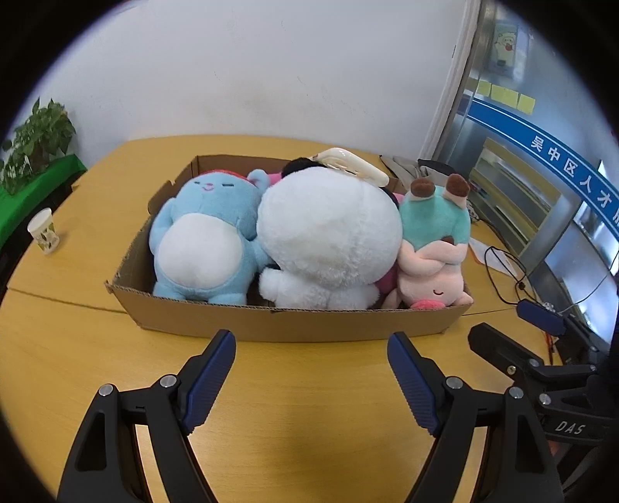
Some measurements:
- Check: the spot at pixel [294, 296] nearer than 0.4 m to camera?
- Yes
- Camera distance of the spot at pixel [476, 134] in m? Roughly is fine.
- About 0.70 m
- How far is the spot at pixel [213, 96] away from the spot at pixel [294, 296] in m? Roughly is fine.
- About 0.83 m
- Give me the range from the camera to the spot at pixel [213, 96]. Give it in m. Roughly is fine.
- About 0.64 m
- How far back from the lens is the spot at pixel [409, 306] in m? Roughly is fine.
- About 0.28 m
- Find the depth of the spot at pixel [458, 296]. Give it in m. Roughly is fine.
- About 0.26 m
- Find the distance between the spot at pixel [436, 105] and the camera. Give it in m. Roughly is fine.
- About 0.73 m
